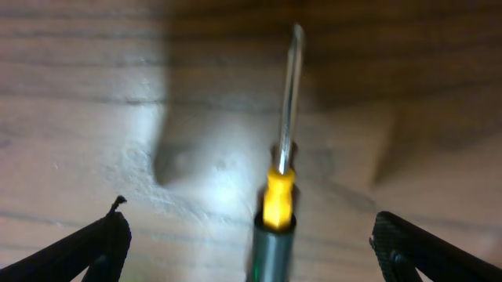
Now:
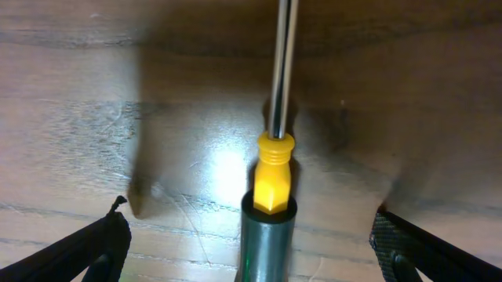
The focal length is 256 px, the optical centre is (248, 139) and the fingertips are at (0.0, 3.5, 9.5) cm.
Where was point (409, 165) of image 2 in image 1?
[383, 189]
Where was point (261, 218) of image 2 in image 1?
[269, 231]
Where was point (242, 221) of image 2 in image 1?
[254, 233]
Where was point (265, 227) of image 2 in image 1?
[272, 238]
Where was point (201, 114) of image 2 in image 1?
[220, 151]
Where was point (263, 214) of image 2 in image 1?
[271, 228]
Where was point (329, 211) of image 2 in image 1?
[322, 225]
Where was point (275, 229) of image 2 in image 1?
[280, 240]
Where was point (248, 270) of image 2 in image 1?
[258, 272]
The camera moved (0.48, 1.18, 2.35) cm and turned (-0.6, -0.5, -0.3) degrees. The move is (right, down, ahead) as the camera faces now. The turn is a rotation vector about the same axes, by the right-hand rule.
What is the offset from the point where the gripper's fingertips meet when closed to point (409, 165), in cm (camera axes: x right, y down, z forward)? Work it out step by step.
Match in image 1: (383, 189)
Lens distortion: small
Without the rotation = (383, 189) rotated by (0.6, 0.5, 0.3) degrees = (385, 187)
Parallax in x = 385 - 409 = -24 px
Pixels from centre = 385 - 248 = 137 px
Depth = (focal length * move right - pixels from centre * move ahead) / parallax = (256 * 0.48 - 137 * 2.35) / (-24) = (122.88 - 321.95) / (-24) = -199.07 / (-24) = 8.3 cm
Right of the camera = (x - centre x) * depth / focal length = (409 - 248) * 8.3 / 256 = 5.2 cm
Down from the camera = (y - centre y) * depth / focal length = (165 - 139) * 8.3 / 256 = 0.8 cm
From the fingertips = (right, down, depth) - fingertips = (5.2, 0.8, 8.3) - (0.0, 3.5, 9.5) = (5.2, -2.7, -1.2) cm
Would closing now pinch that exact spot? no
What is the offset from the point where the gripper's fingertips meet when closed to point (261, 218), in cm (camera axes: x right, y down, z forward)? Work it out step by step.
Match in image 1: (269, 231)
Lens distortion: small
Without the rotation = (269, 231) rotated by (0.6, 0.5, 0.3) degrees = (271, 228)
Parallax in x = 271 - 261 = 10 px
Pixels from centre = 271 - 248 = 23 px
Depth = (focal length * move right - pixels from centre * move ahead) / parallax = (256 * 0.48 - 23 * 2.35) / 10 = (122.88 - 54.05) / 10 = 68.83 / 10 = 6.9 cm
Right of the camera = (x - centre x) * depth / focal length = (261 - 248) * 6.9 / 256 = 0.4 cm
Down from the camera = (y - centre y) * depth / focal length = (218 - 139) * 6.9 / 256 = 2.1 cm
From the fingertips = (right, down, depth) - fingertips = (0.4, 2.1, 6.9) - (0.0, 3.5, 9.5) = (0.4, -1.4, -2.6) cm
Would closing now pinch that exact spot? no
